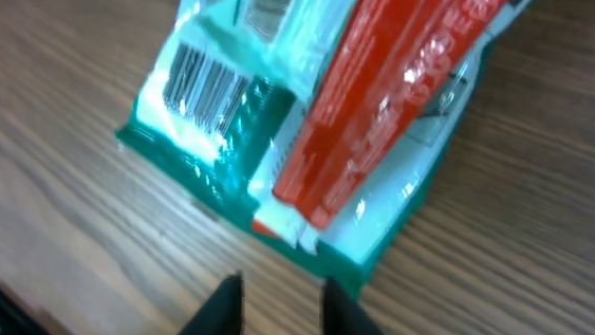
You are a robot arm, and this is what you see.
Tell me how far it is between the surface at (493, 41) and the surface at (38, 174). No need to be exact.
Roughly 28 cm.
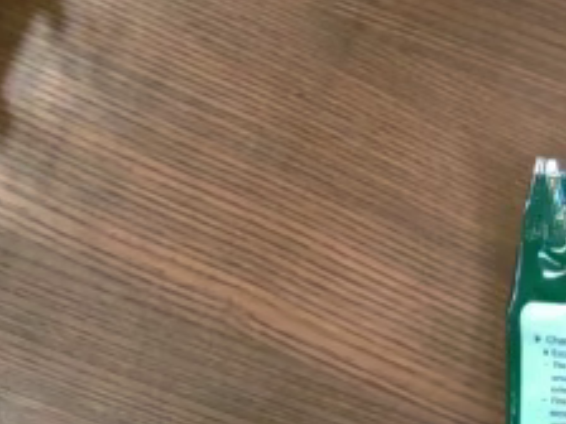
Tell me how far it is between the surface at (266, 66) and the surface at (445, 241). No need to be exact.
Roughly 8 cm.
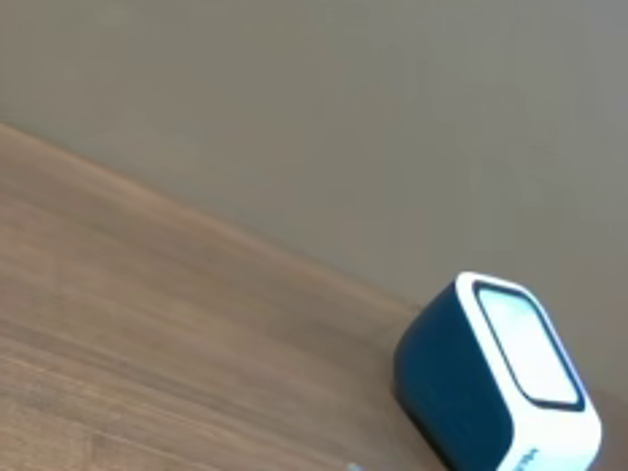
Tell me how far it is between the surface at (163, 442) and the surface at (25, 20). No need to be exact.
Roughly 31 cm.
